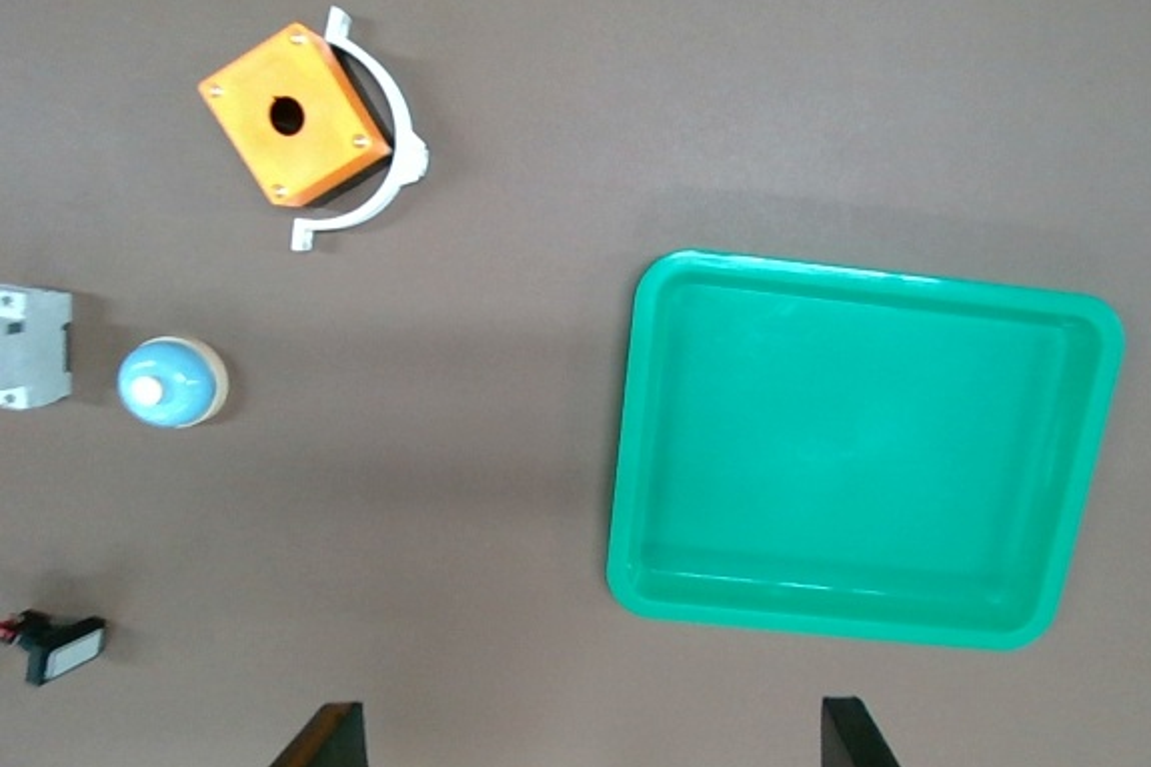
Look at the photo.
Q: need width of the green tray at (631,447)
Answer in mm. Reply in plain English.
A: The width across the green tray at (631,447) works out to 330 mm.
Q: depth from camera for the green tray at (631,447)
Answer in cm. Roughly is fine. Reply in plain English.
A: The green tray at (631,447) appears at a camera distance of 53 cm.
